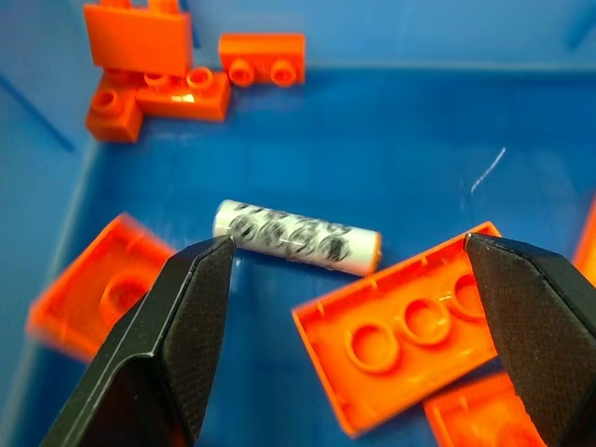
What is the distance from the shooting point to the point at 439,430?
0.293 feet

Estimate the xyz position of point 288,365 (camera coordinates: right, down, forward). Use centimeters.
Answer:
(-0.1, 3.9, 10.0)

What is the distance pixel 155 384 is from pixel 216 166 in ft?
0.280

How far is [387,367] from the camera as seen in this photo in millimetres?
92

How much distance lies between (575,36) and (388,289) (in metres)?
0.129

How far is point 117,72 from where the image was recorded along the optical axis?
5.25 inches

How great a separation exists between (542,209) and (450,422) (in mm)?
79

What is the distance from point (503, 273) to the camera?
3.31 inches

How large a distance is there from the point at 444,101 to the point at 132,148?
122 mm

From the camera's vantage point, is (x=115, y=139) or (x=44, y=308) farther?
(x=115, y=139)

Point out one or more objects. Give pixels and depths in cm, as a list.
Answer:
- silver battery (295,238): 10.8 cm

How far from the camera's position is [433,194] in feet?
0.414

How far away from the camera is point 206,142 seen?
136 millimetres

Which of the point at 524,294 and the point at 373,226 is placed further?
the point at 373,226

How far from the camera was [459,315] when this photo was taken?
0.099m

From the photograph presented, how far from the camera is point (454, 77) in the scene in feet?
0.490

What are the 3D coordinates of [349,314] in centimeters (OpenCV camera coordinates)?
(1.6, 2.5, 10.1)
